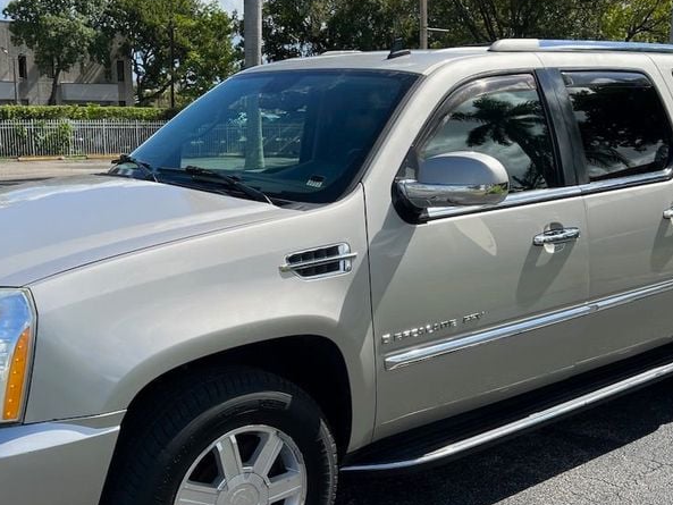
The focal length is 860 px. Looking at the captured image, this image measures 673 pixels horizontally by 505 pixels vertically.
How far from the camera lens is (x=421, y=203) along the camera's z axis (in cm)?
315

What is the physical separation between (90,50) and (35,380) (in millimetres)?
60147

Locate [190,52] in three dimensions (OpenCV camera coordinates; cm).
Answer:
(-1032, -1407, 6101)

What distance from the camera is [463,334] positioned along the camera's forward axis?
334cm

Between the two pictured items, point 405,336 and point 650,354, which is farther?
point 650,354

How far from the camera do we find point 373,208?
310 cm

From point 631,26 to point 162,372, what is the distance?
1273 inches

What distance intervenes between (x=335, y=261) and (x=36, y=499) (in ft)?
3.98

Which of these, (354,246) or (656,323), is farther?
(656,323)

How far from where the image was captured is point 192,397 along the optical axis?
2.63 meters

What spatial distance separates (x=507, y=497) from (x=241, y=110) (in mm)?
2144

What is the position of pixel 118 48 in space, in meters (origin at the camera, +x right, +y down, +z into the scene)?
(-15.87, -14.87, 63.03)

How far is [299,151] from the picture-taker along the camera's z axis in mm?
3550

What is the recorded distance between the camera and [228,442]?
8.98ft

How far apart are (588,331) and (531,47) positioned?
1.30m

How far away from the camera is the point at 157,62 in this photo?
63635mm

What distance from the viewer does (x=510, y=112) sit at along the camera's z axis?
3696 millimetres

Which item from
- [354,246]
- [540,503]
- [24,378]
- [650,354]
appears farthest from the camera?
[650,354]

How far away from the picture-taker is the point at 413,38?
3617 cm

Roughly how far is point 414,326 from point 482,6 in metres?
28.4

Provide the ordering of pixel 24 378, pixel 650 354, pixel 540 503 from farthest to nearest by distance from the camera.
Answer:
1. pixel 650 354
2. pixel 540 503
3. pixel 24 378

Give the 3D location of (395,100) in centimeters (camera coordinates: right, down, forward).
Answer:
(23, -60, 342)
